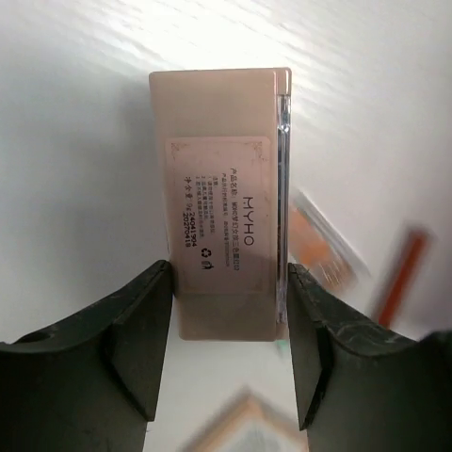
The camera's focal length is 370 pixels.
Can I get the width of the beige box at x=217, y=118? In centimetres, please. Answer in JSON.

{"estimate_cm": 4.2}

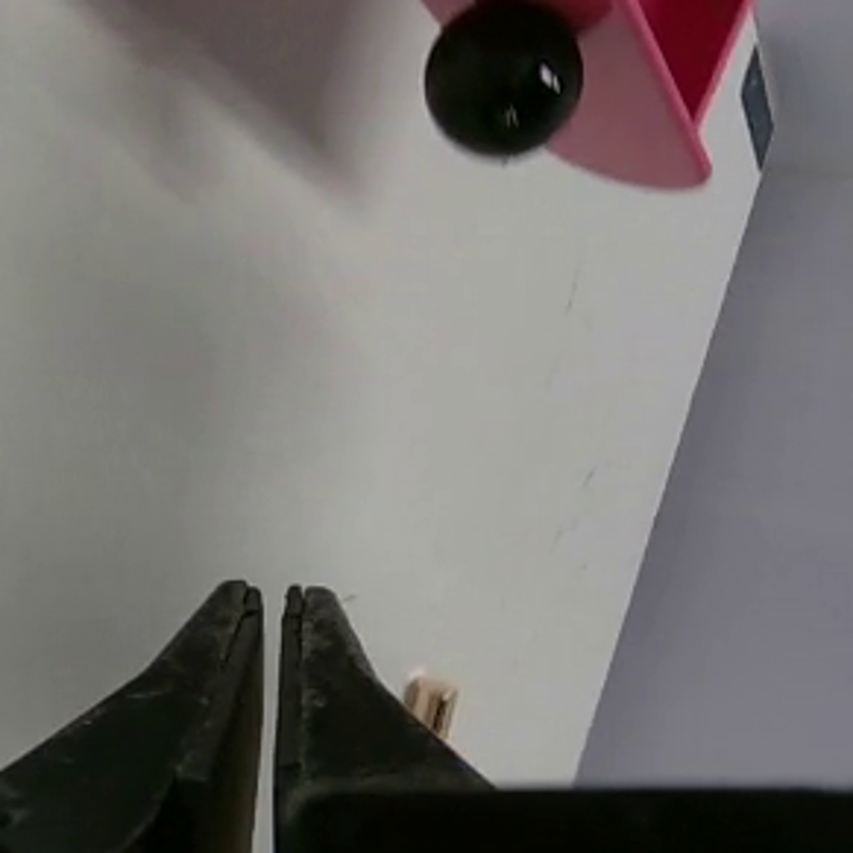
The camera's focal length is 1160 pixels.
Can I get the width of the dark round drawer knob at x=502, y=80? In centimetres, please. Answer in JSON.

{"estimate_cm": 2.8}

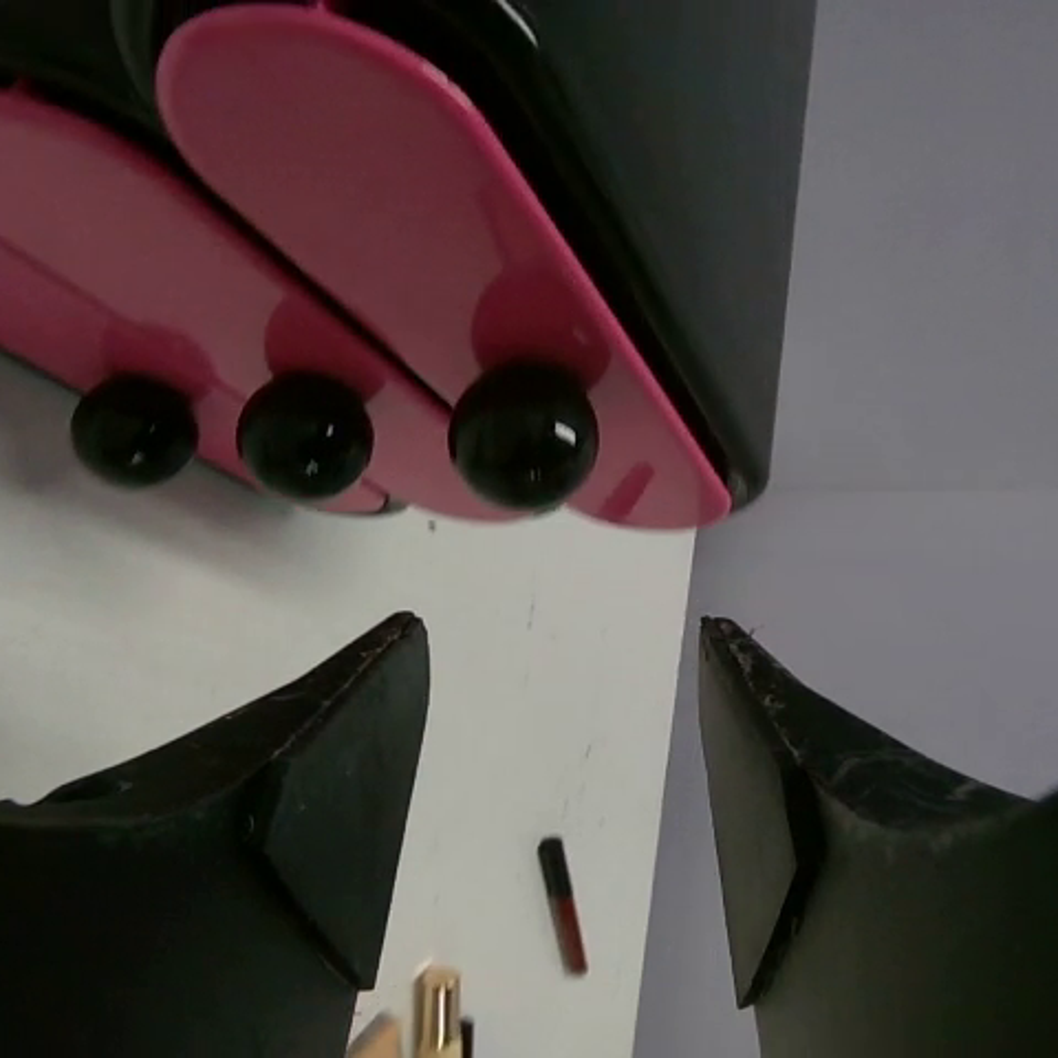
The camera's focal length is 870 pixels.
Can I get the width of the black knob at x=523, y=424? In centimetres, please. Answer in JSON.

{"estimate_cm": 2.9}

